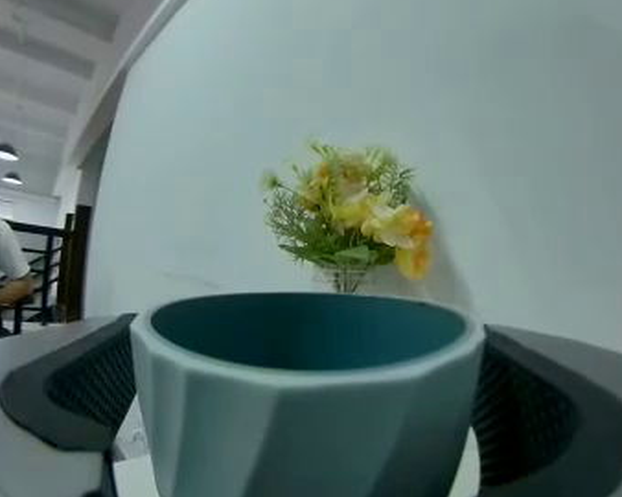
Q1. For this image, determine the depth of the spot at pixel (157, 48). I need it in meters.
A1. 1.031 m

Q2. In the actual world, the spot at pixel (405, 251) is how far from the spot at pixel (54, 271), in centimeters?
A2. 337.6 cm

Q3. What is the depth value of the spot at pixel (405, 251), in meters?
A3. 0.237 m

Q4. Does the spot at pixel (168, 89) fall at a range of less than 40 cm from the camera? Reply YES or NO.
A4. NO

